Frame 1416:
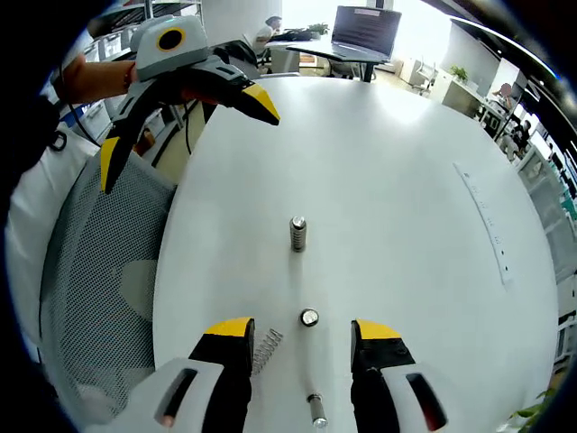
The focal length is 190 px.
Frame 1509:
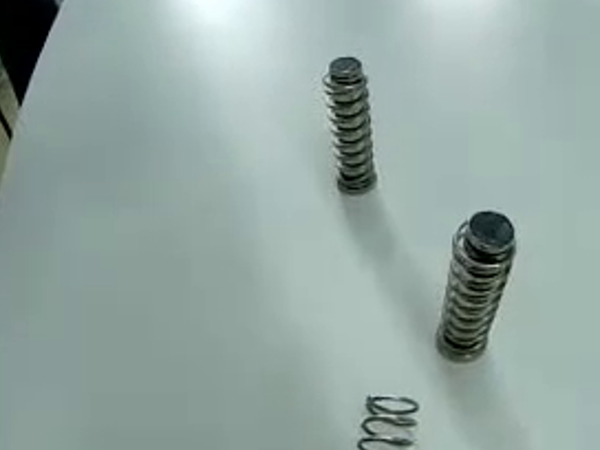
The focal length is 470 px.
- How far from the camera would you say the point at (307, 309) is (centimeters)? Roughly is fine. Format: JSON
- {"estimate_cm": 16}
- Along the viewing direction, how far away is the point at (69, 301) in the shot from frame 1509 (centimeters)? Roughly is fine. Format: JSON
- {"estimate_cm": 18}
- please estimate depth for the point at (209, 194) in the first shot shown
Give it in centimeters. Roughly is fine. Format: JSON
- {"estimate_cm": 26}
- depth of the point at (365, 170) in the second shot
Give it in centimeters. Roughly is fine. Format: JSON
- {"estimate_cm": 19}
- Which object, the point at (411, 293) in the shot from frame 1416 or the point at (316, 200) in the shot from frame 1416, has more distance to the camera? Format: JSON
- {"estimate": "point at (316, 200) in the shot from frame 1416"}
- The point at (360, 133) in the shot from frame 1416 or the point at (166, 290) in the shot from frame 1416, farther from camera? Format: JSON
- {"estimate": "point at (360, 133) in the shot from frame 1416"}
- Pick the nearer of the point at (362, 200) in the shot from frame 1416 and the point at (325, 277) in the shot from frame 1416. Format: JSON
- {"estimate": "point at (325, 277) in the shot from frame 1416"}
